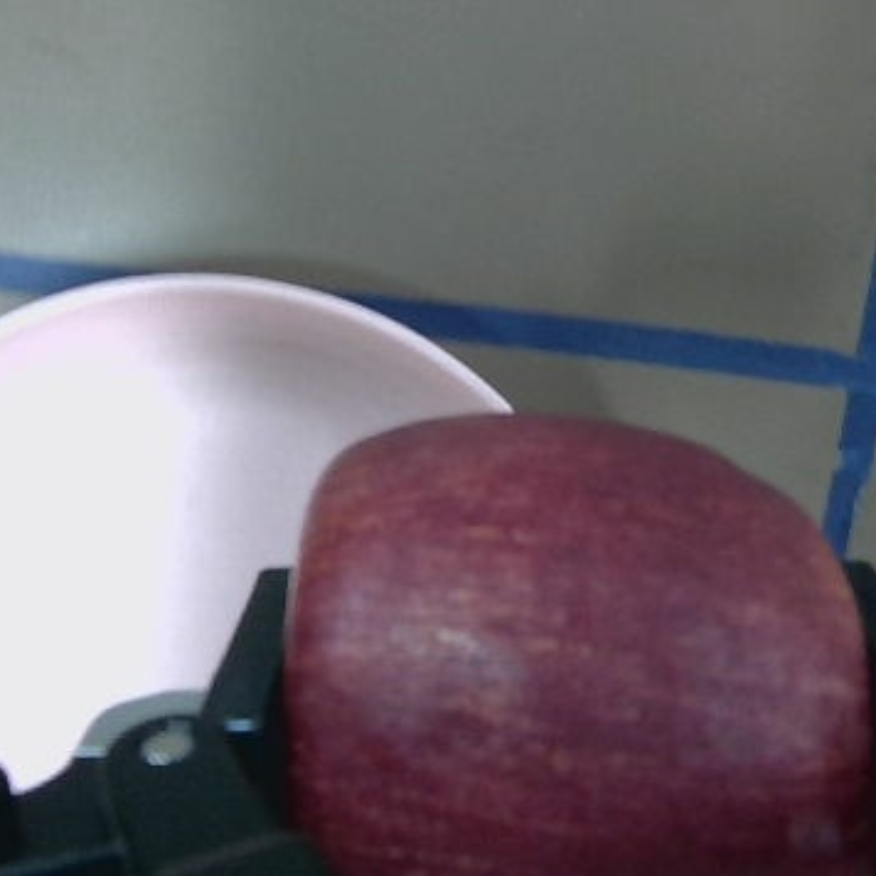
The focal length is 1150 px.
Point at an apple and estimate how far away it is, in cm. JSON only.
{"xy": [577, 682], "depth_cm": 12.4}
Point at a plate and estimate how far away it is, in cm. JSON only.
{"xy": [43, 535], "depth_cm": 28.9}
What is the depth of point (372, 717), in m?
0.121
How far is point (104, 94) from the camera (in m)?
0.277
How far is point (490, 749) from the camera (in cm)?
12.0
